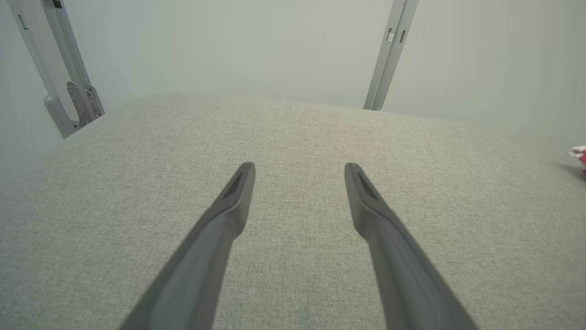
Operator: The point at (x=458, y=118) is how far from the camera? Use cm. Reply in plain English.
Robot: Looking through the camera, the point at (x=458, y=118) is about 82.2 centimeters away.
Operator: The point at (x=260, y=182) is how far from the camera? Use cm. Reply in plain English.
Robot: Looking through the camera, the point at (x=260, y=182) is about 24.8 centimeters away.
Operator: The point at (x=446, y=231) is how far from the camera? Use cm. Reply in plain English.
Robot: Looking through the camera, the point at (x=446, y=231) is about 21.8 centimeters away.
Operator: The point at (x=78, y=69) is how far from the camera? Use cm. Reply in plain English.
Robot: Looking through the camera, the point at (x=78, y=69) is about 71.1 centimeters away.
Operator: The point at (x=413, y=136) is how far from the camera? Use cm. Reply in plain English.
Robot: Looking through the camera, the point at (x=413, y=136) is about 36.8 centimeters away.
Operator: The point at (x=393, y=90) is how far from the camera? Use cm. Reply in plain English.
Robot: Looking through the camera, the point at (x=393, y=90) is about 77.2 centimeters away.
